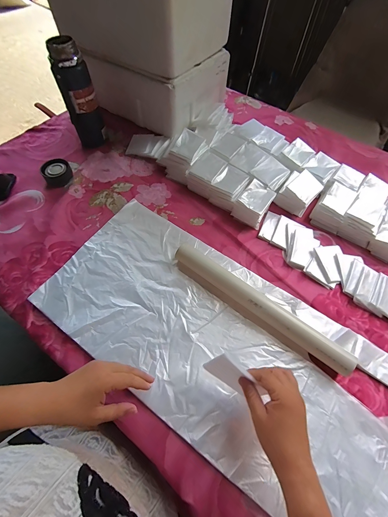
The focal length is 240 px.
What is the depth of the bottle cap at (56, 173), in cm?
61.6
